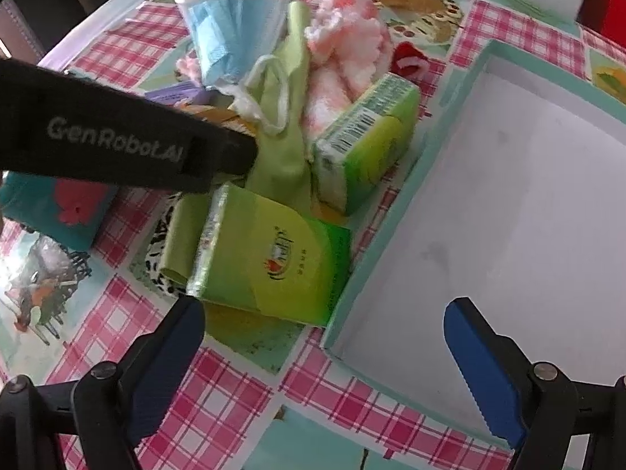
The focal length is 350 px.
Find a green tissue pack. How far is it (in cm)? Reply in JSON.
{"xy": [360, 146], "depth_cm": 14.6}
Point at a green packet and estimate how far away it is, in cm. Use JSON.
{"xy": [263, 258], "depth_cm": 12.8}
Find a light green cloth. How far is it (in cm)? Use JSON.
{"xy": [279, 176], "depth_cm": 16.7}
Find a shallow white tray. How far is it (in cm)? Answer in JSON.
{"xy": [590, 240], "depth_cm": 15.6}
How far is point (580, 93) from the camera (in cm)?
18.6
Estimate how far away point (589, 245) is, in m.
0.154
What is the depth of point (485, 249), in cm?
16.3
